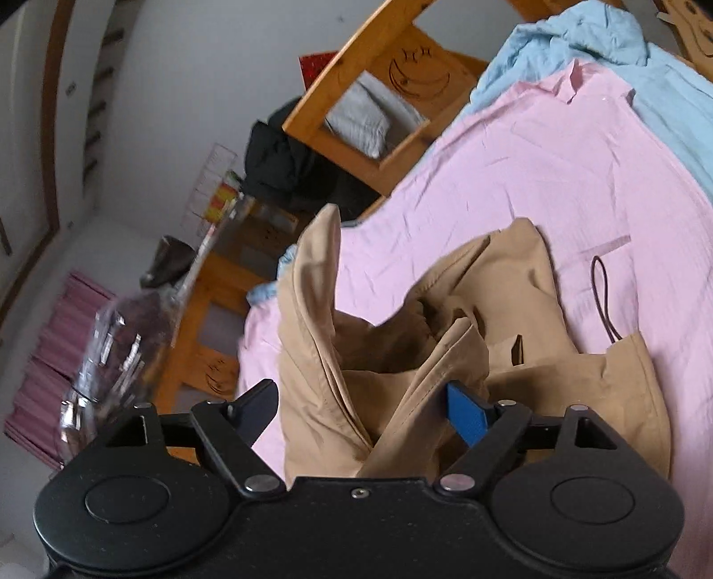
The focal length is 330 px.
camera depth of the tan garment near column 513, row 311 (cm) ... 24.8
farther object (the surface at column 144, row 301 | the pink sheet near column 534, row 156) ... surface at column 144, row 301
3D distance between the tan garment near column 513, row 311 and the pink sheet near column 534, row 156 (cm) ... 20.6
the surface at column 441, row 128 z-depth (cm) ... 51.8
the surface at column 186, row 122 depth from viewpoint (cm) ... 205.4
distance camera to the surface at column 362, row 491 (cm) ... 5.5
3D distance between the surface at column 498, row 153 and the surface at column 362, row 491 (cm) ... 43.3
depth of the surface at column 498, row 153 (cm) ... 37.6
